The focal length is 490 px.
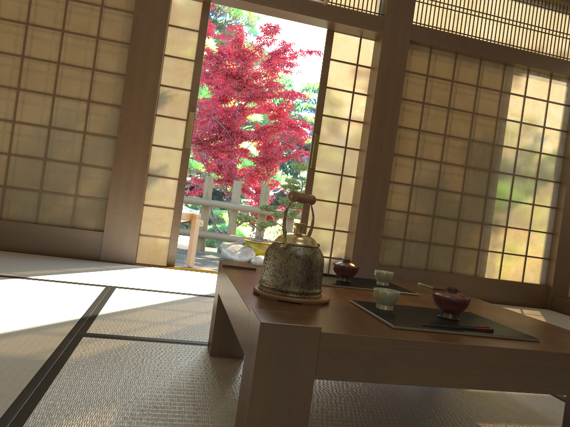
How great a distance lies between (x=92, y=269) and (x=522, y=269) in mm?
3852

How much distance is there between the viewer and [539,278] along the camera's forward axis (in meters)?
4.78

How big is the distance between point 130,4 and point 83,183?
147 cm

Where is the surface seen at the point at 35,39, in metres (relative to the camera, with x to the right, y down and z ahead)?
(-1.91, -1.33, 3.77)

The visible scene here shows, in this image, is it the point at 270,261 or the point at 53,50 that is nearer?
the point at 270,261

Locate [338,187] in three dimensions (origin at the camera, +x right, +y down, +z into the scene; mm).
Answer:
(482, -232, 4433)

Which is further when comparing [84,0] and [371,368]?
[84,0]

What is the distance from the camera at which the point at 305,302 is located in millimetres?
1295

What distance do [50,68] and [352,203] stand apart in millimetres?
2693

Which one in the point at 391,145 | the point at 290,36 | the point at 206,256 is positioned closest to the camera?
the point at 391,145

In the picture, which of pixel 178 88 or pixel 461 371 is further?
pixel 178 88

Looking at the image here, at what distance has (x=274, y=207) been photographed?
637 cm

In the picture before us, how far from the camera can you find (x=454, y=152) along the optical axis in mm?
4543

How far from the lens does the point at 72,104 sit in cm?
384

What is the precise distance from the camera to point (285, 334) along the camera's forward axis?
39.5 inches

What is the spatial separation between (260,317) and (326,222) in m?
3.42

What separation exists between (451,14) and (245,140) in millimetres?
3782

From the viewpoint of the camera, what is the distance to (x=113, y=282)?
3024mm

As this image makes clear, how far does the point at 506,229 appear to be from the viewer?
4680mm

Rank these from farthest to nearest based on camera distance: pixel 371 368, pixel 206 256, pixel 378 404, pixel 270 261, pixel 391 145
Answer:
pixel 206 256, pixel 391 145, pixel 378 404, pixel 270 261, pixel 371 368

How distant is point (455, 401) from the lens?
5.65ft

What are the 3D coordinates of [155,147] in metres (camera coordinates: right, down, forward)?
(-1.08, -0.55, 4.09)

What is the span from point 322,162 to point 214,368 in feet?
9.56
